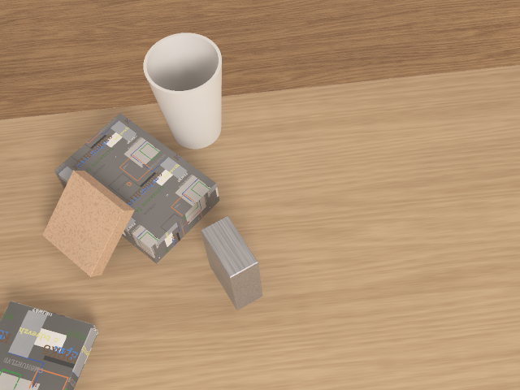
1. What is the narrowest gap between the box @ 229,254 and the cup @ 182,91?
11.5 centimetres
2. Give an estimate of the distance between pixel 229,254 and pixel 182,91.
15.6 centimetres
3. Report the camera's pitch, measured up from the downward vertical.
31 degrees
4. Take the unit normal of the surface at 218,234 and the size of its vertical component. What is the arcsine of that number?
90 degrees
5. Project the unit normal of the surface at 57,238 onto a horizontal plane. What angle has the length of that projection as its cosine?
51 degrees
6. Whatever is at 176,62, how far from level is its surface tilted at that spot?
84 degrees
